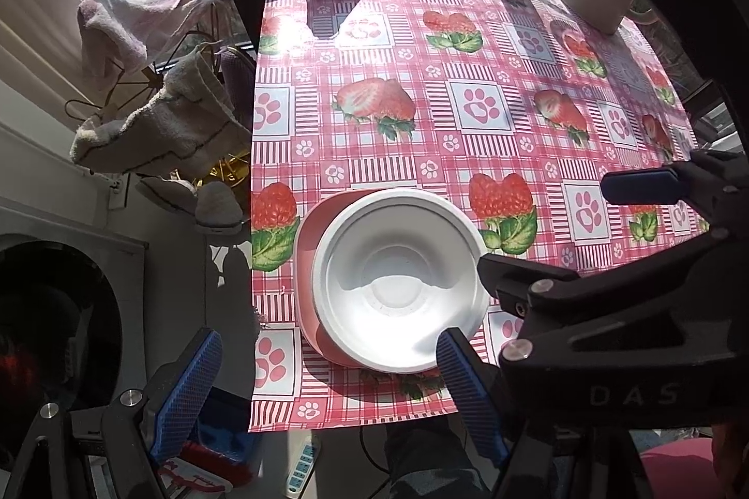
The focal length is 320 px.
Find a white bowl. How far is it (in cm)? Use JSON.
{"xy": [398, 282], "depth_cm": 25.7}
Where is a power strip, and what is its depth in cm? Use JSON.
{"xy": [303, 470], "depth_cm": 73.9}
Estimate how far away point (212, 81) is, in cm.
39.3
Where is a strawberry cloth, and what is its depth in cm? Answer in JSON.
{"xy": [464, 112], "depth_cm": 30.2}
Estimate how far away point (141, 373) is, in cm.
76.5
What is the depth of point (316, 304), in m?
0.217
